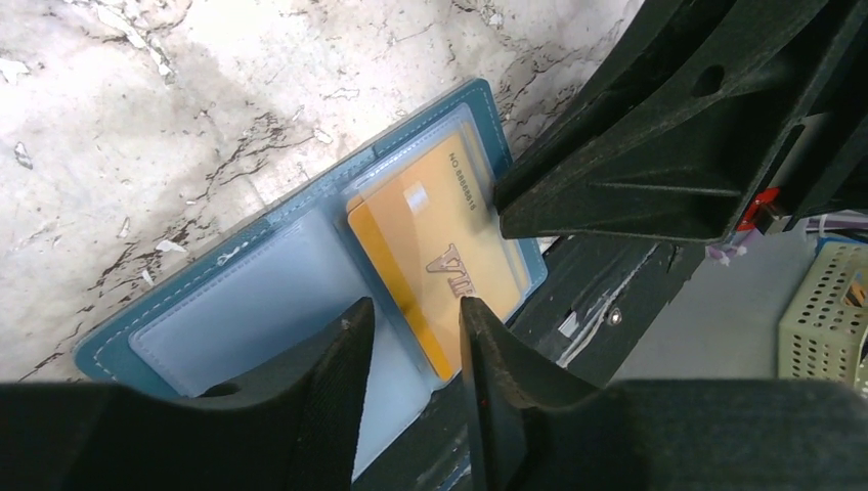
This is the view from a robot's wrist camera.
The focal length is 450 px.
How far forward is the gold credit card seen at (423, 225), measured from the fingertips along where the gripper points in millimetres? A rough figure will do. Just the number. 30
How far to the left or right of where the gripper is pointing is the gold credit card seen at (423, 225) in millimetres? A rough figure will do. right 2
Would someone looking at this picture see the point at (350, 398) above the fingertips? no
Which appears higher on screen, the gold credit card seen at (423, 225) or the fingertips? the gold credit card seen at (423, 225)
